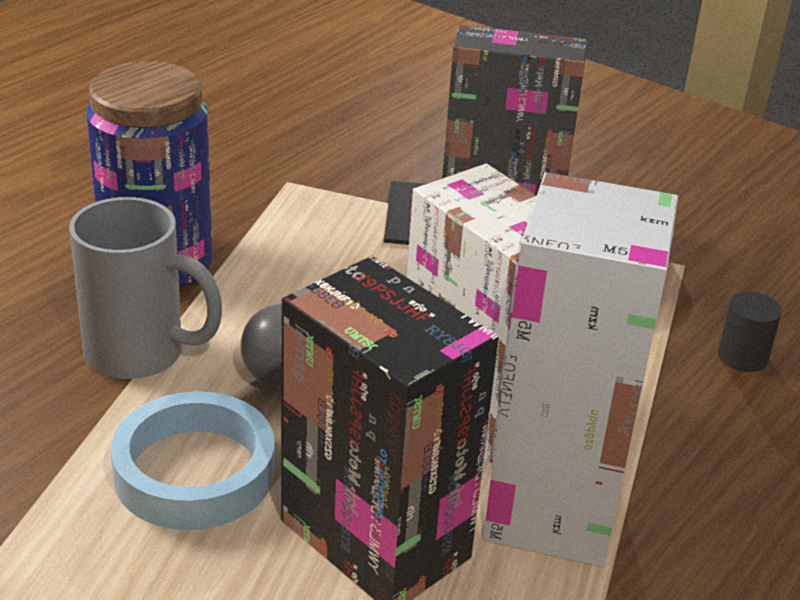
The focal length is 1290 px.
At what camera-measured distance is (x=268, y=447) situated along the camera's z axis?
2.565 ft

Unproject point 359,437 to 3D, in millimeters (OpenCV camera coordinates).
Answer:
(-21, 71, 666)

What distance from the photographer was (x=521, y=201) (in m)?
0.78

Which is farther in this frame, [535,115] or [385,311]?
[535,115]

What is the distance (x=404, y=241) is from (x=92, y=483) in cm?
34.1

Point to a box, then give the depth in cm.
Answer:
(576,363), 67.2 cm

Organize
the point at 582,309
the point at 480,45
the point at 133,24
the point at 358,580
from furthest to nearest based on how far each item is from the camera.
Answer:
the point at 133,24
the point at 480,45
the point at 358,580
the point at 582,309

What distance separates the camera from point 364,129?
117.5 centimetres

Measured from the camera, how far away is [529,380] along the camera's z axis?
686mm

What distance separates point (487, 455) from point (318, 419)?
16.4 cm

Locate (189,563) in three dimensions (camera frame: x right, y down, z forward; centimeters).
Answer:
(-12.0, 15.0, 73.4)

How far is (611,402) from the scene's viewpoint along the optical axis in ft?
2.23

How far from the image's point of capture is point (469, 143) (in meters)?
0.91

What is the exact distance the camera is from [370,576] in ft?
2.33

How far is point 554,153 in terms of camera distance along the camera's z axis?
90.7cm

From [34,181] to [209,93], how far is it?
0.706 feet

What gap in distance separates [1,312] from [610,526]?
46.2cm

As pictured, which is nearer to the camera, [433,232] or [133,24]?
[433,232]
